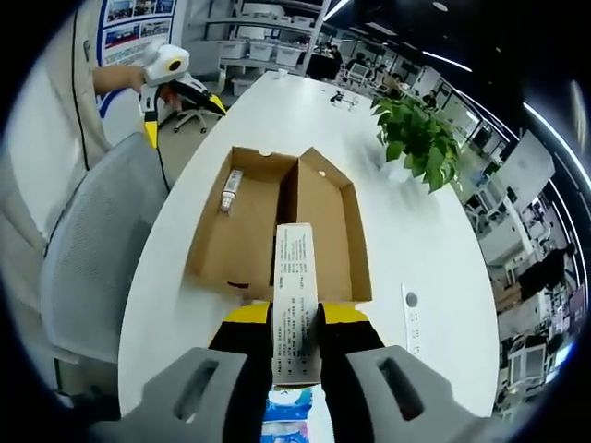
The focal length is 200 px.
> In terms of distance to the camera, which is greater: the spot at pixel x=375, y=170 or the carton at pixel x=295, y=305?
The spot at pixel x=375, y=170
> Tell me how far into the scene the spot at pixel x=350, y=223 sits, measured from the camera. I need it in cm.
42.8 cm
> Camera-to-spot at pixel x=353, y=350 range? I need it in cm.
6.2 cm
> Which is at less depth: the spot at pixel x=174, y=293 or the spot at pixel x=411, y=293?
The spot at pixel x=174, y=293
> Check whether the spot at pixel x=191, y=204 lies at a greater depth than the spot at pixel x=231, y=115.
No
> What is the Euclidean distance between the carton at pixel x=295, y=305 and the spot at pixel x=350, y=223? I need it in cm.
34.3 cm
